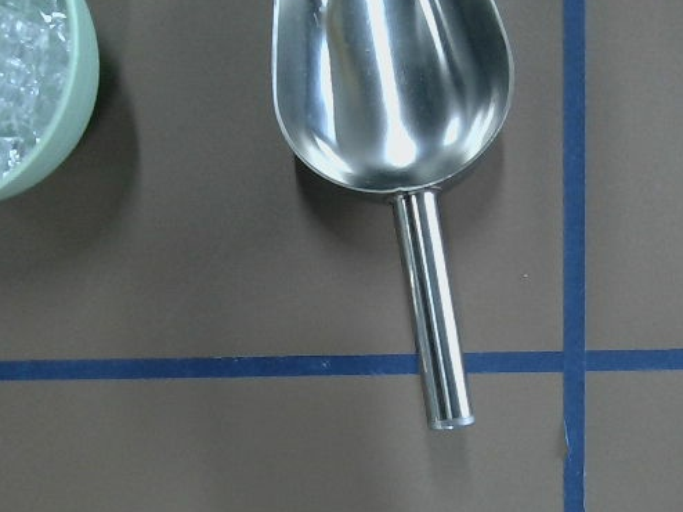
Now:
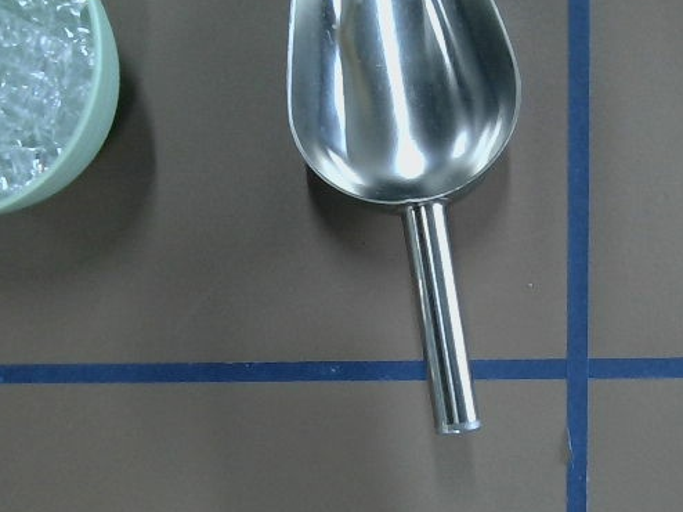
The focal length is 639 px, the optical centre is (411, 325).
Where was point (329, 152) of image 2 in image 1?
[317, 140]
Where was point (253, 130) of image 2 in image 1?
[239, 118]
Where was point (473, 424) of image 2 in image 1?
[467, 419]
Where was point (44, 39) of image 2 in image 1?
[20, 24]
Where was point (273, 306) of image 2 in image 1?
[261, 299]
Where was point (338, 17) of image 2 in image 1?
[324, 0]
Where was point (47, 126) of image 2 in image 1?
[25, 115]
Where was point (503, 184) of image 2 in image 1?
[497, 172]
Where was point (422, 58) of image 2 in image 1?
[412, 42]
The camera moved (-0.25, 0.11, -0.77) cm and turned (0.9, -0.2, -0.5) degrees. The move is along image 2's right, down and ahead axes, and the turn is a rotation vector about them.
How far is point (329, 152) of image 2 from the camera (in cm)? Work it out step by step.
In image 1: (317, 140)
Lens distortion: small
With the camera's turn undone = (317, 140) rotated by (-0.9, 0.2, 0.5) degrees = (321, 150)
Disparity in x = 321 - 329 = -8 px, too small to triangulate
Depth by eye ≈ 27.1 cm
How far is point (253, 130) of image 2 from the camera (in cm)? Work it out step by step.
In image 1: (239, 118)
Lens distortion: small
With the camera's turn undone = (239, 118) rotated by (-0.9, 0.2, 0.5) degrees = (244, 128)
Disparity in x = 244 - 253 = -9 px, too small to triangulate
Depth by eye ≈ 30.9 cm
